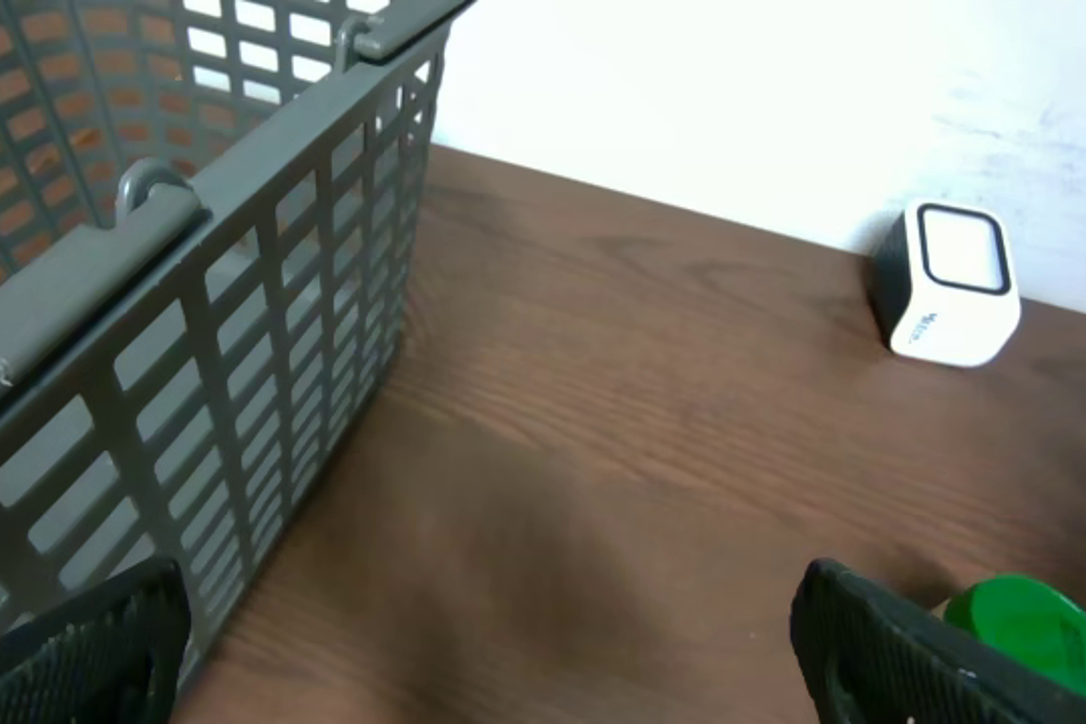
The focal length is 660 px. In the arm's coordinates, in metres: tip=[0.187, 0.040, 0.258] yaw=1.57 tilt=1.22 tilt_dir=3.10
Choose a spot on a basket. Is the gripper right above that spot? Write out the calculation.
Basket: pixel (103, 425)
Where the gripper would land: below the picture
Error right in the picture: about -0.088 m
Error up in the picture: about 0.056 m
Picture right, in the arm's axes = (cos(yaw), sin(yaw)) = (cos(1.57), sin(1.57)) = (0.001, 1.000)
Picture up, in the arm's axes = (-sin(yaw), cos(yaw)) = (-1.000, 0.001)
Move = error right * picture right + error up * picture up = -0.088 * (0.001, 1.000) + 0.056 * (-1.000, 0.001) = (-0.056, -0.088) m
Goal = tip + move = (0.187, 0.040) + (-0.056, -0.088) = (0.131, -0.048) m
Distance to move = sqrt((-0.056)^2 + (-0.088)^2) = 0.104 m
Lined up (within 0.02 m)? 0.104 >= 0.02, so no
